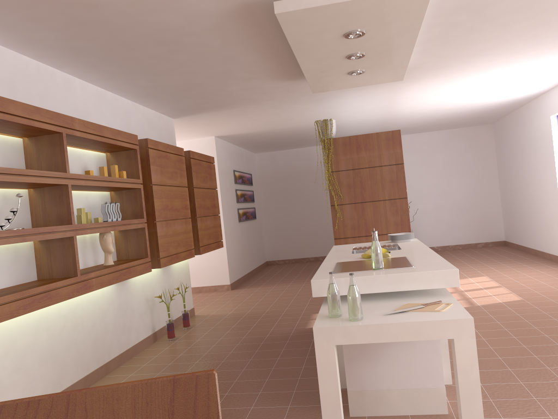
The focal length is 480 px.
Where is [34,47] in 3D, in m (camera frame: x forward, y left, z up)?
(3.29, 1.67, 1.10)

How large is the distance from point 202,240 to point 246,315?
105 cm

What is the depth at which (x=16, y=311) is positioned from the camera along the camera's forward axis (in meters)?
2.59

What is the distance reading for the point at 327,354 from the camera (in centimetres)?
232

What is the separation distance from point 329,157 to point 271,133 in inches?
102

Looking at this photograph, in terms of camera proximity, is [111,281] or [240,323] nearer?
[111,281]

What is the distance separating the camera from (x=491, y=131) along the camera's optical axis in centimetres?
989

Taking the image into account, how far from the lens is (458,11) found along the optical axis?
3.45 meters

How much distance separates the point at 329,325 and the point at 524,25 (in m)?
3.12

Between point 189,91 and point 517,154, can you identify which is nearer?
point 189,91

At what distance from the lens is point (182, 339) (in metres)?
4.95

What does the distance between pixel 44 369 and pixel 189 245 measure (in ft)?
6.94

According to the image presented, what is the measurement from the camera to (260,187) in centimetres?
1075

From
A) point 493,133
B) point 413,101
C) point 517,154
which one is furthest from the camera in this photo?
point 493,133

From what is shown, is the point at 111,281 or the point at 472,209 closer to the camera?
the point at 111,281

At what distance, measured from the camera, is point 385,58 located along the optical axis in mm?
3949

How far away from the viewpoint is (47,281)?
9.94 feet

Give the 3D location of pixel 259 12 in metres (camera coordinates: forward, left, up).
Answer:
(3.11, 0.13, 1.27)

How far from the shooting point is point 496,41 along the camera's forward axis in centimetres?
426

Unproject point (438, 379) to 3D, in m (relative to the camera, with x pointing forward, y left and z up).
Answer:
(2.69, -0.89, -0.94)

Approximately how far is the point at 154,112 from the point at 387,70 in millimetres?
2706

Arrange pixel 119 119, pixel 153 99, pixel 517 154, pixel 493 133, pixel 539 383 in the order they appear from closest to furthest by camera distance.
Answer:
pixel 539 383 < pixel 119 119 < pixel 153 99 < pixel 517 154 < pixel 493 133

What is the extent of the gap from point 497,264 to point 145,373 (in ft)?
19.2
